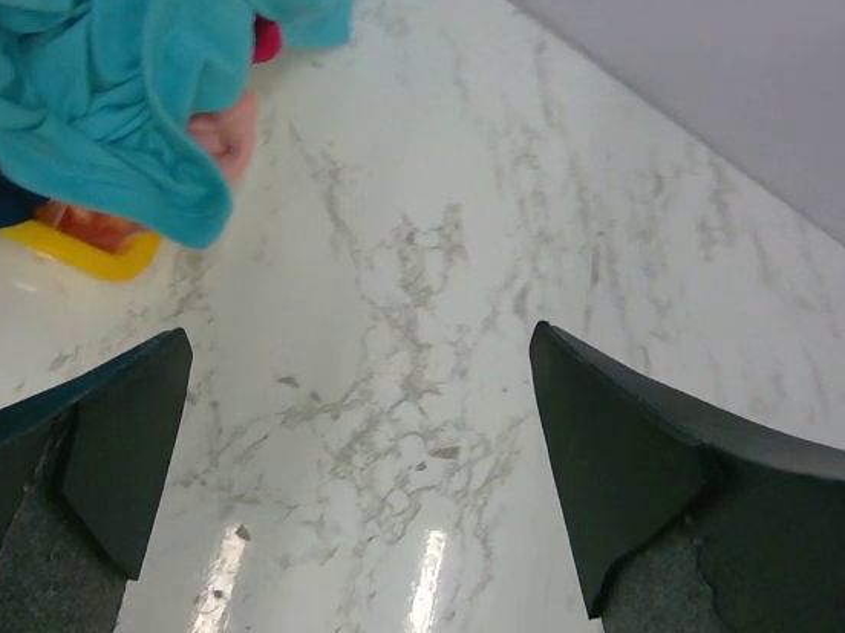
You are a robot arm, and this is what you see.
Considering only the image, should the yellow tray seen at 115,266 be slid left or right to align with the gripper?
right
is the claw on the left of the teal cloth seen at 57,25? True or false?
false
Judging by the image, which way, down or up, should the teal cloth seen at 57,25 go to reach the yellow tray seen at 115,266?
down
